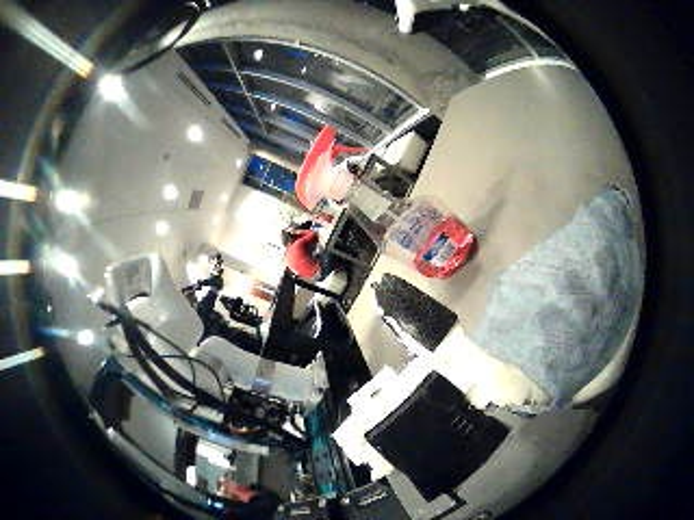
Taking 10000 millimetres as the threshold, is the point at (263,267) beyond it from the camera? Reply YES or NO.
NO
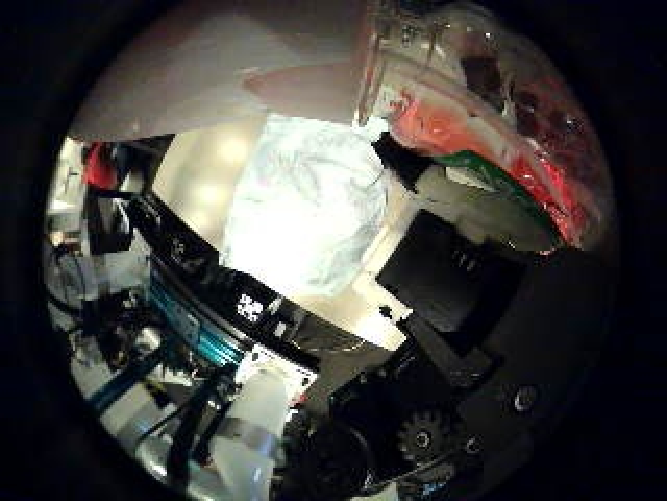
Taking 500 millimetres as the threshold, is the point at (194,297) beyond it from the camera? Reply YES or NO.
NO
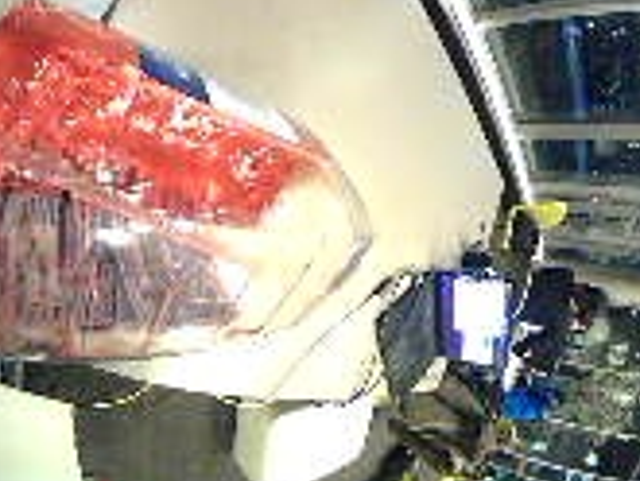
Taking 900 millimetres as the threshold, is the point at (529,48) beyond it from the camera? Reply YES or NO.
YES
